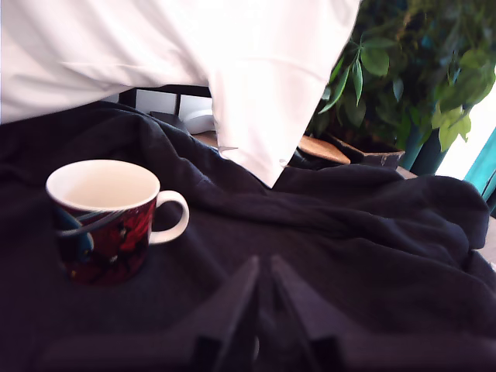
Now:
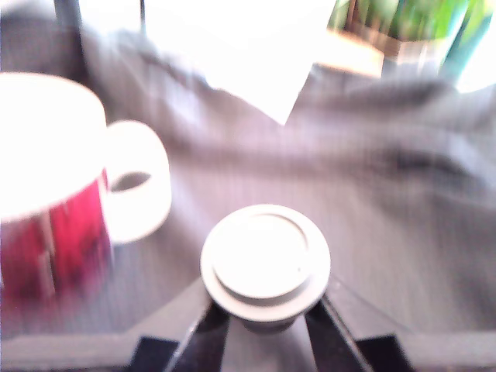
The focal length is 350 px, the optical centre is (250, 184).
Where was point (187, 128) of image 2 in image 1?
[202, 183]
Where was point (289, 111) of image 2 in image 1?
[276, 179]
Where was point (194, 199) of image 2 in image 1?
[202, 229]
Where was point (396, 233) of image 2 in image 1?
[335, 266]
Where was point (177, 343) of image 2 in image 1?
on the gripper
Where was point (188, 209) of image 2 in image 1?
[197, 235]
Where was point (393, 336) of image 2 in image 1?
on the gripper
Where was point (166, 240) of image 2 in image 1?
[182, 250]
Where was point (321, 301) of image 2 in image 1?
on the gripper
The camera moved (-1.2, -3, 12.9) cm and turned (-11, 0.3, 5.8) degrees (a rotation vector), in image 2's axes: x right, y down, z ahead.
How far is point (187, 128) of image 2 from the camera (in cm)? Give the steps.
Match in image 1: (202, 183)
Lens distortion: small
Without the rotation = (202, 183) rotated by (11, -0.3, -5.8) degrees = (196, 120)
Parallax in x = 196 - 187 = 9 px, too small to triangulate
Estimated depth: about 29.9 cm
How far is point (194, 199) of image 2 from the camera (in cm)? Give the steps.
Match in image 1: (202, 229)
Lens distortion: small
Without the rotation = (202, 229) rotated by (11, -0.3, -5.8) degrees = (202, 166)
Parallax in y = 166 - 199 = -33 px
Pixels from centre = 166 - 184 = -18 px
Depth = (focal length * move down - pixels from centre * move ahead) / parallax = (350 * (-3) - (-18) * 12.9) / (-33) = (-1050 - (-232.2)) / (-33) = -817.8 / (-33) = 24.8 cm
